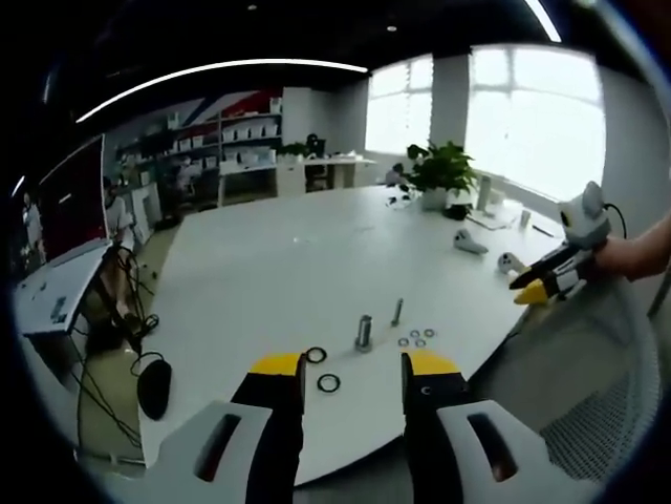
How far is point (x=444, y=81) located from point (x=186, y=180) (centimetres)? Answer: Best guess: 551.8 centimetres.
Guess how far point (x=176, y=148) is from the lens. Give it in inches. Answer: Roughly 151.4 inches from the viewpoint.
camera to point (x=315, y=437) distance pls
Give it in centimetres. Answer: About 21.2 centimetres.
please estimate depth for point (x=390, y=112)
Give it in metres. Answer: 3.621 metres, roughly.
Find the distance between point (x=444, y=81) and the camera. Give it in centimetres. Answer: About 227.4 centimetres from the camera.
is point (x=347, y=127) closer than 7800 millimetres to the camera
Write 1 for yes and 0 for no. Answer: 1
